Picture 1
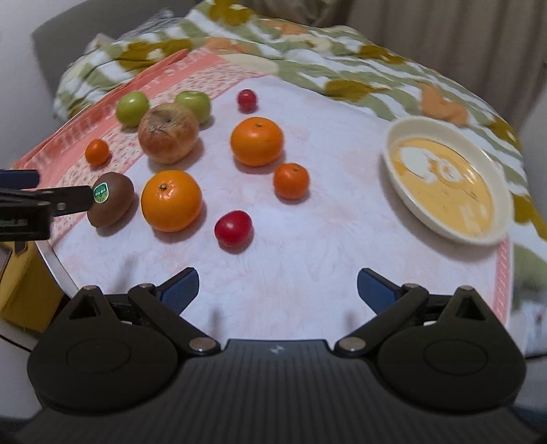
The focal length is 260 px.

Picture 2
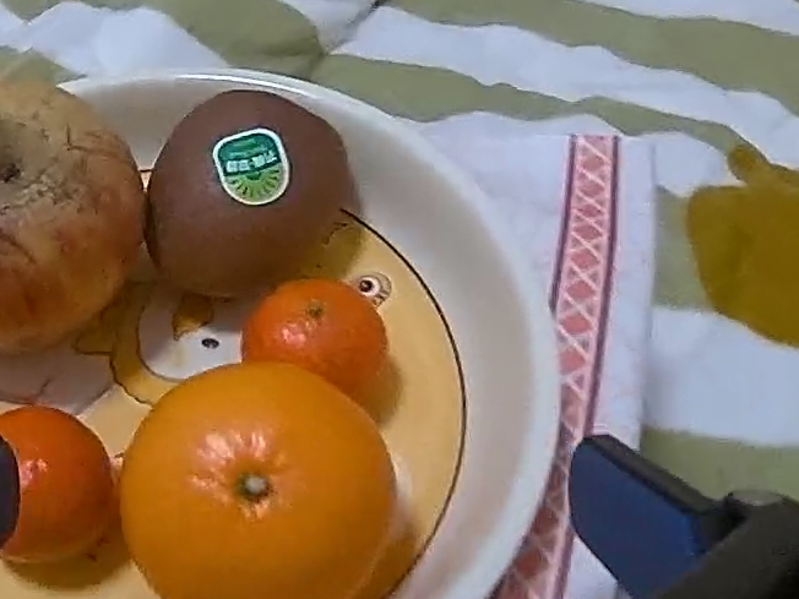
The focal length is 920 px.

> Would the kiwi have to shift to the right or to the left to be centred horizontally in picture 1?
right
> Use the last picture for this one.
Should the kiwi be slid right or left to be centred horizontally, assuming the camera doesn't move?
right
